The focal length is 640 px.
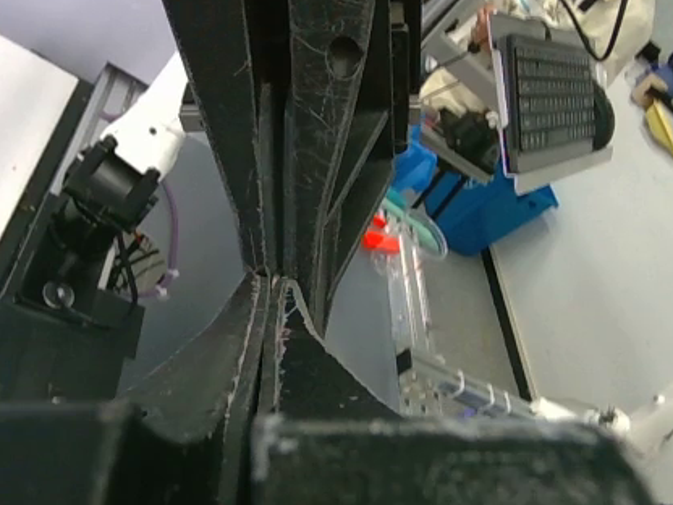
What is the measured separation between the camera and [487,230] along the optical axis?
286.6cm

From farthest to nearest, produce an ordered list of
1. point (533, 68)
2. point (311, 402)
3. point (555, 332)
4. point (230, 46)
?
1. point (555, 332)
2. point (533, 68)
3. point (230, 46)
4. point (311, 402)

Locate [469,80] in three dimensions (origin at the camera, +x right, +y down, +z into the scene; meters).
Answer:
(0.177, -0.230, 0.851)

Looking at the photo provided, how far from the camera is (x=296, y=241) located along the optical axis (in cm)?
15.6

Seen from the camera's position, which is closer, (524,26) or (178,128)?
(178,128)

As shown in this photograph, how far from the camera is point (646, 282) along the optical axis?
7.810 feet

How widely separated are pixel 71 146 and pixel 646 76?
2.733 meters

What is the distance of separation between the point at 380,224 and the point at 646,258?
1.729 metres

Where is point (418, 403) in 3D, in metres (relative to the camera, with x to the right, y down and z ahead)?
(0.107, 0.200, 0.867)

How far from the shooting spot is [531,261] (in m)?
2.846

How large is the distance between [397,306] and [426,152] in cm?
33.1

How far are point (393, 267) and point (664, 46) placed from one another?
2.668 m

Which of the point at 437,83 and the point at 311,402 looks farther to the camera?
the point at 437,83

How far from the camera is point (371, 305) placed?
0.934 meters

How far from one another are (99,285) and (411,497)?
0.653 m

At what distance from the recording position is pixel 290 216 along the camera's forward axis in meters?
0.155

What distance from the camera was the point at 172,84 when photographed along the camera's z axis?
1.746 ft

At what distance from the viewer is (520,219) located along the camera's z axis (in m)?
2.821

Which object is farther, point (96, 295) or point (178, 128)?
point (96, 295)

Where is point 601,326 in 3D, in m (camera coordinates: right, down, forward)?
(0.984, 0.272, 2.457)

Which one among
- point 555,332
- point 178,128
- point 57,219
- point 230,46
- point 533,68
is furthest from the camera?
point 555,332

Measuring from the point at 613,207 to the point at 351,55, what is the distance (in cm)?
271.4

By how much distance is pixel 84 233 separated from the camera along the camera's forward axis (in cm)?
61.6
